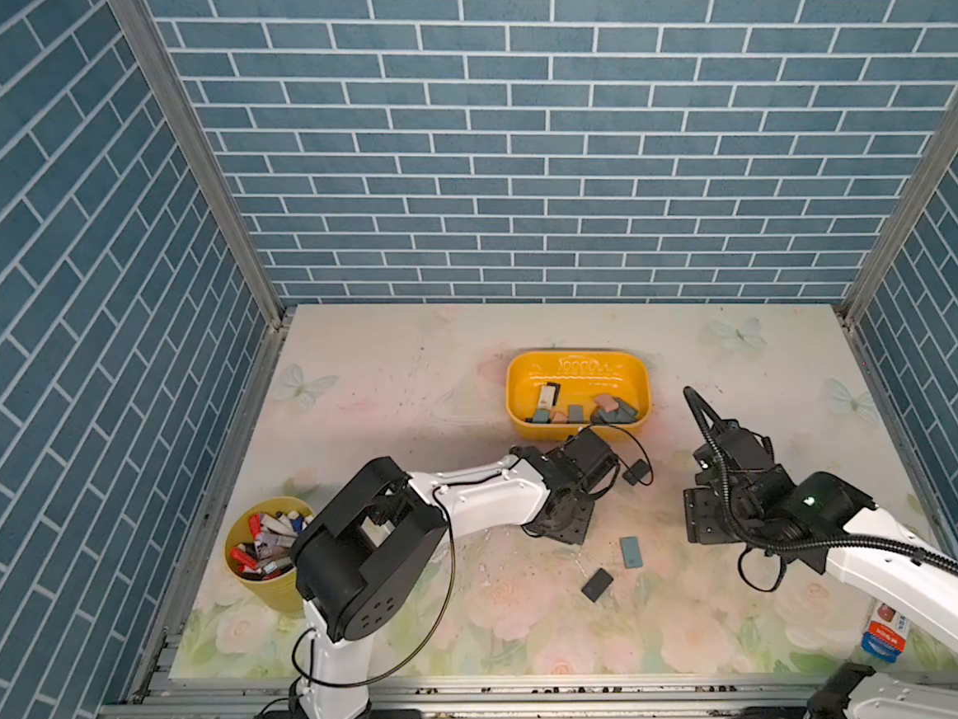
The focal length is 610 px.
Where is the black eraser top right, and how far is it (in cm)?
(640, 468), 99.3 cm
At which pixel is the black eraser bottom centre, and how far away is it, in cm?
(600, 581), 88.3 cm
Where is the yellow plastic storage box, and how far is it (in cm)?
(584, 375), 112.4 cm
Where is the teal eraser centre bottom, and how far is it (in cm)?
(632, 558), 90.1 cm
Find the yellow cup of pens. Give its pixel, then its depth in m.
(261, 554), 0.781 m
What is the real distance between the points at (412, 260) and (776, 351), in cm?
72.8
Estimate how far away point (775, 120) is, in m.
0.955
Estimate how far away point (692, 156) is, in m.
1.008
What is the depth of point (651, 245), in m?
1.146
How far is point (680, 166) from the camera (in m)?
1.018
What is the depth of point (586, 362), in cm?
110.5
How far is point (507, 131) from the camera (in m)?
0.960
